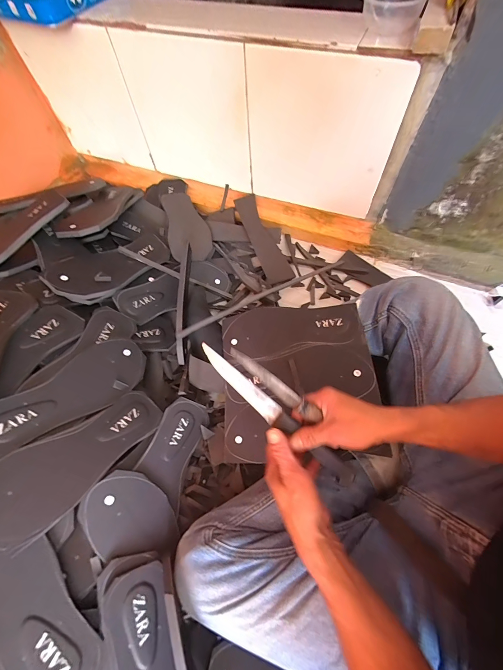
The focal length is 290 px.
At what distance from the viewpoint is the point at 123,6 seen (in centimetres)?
63.7

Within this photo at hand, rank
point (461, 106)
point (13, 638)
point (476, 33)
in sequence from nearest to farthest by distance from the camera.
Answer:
1. point (13, 638)
2. point (476, 33)
3. point (461, 106)

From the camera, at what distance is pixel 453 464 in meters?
0.388

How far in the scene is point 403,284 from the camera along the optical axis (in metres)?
0.480

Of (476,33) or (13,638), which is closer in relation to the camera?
(13,638)

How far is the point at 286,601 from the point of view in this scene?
1.096ft

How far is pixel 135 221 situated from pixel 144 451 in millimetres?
535

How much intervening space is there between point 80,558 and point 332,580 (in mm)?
328

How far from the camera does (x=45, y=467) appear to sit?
377mm

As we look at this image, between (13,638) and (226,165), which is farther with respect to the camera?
(226,165)

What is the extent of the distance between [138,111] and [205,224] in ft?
1.020

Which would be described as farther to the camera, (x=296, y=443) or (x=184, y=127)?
(x=184, y=127)

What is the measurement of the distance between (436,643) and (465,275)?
0.666 meters

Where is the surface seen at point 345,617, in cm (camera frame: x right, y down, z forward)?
(8.9, 26.8, 27.1)

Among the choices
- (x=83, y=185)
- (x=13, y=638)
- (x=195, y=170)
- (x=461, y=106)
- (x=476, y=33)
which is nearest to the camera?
(x=13, y=638)

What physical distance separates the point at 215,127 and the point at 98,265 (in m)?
0.430

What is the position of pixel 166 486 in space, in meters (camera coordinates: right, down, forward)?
(-0.132, 0.237, 0.447)

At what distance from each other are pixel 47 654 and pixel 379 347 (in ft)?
1.900

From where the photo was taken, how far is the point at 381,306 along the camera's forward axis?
487 millimetres

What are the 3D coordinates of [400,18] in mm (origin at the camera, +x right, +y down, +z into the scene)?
(240, -509, 461)

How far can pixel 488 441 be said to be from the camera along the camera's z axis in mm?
320

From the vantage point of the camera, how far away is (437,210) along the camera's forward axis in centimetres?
62.3

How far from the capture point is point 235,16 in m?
0.578
